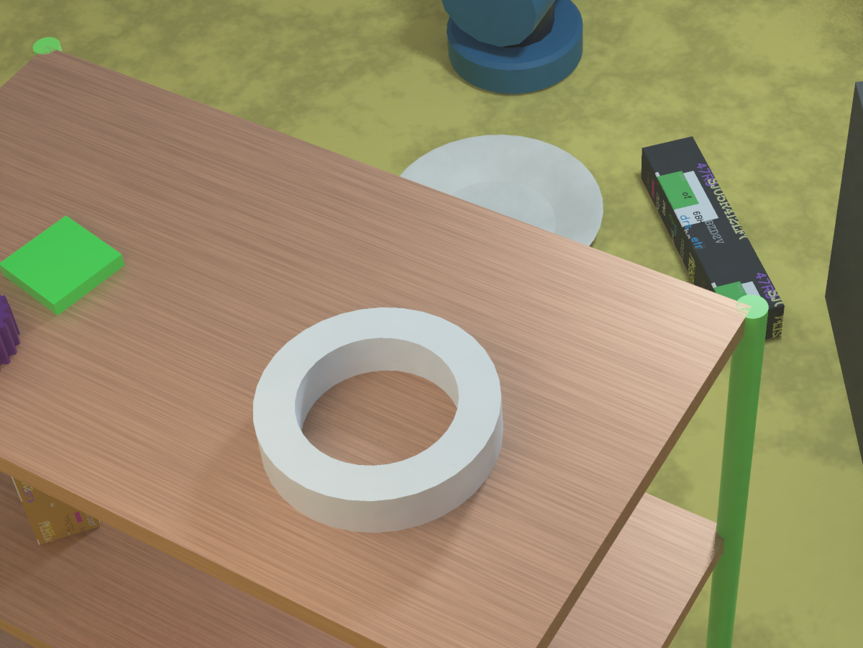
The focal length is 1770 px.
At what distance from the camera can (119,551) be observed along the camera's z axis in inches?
40.55

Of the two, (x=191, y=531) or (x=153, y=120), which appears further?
(x=153, y=120)

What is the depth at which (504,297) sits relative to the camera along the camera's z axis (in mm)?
887

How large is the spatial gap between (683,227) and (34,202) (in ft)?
2.00

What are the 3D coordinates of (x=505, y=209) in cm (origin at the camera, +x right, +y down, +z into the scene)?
(6.1, -9.6, 147.8)

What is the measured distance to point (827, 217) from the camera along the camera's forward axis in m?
1.45

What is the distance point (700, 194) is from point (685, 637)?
39.4cm

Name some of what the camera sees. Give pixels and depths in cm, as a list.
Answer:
- box [706,226]: 140.4 cm

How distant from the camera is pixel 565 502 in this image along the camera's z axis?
0.80 meters

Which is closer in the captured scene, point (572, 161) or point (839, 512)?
point (839, 512)

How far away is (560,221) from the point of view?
146.1 centimetres

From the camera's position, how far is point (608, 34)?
5.334 ft

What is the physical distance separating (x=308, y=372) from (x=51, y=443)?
128 mm

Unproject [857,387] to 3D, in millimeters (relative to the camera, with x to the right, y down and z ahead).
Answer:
(309, 46, 1286)

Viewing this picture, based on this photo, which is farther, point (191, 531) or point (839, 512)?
point (839, 512)

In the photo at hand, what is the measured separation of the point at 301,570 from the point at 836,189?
2.694 feet

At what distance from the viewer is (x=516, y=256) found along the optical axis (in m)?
0.91

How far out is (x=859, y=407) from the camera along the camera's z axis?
4.214 feet
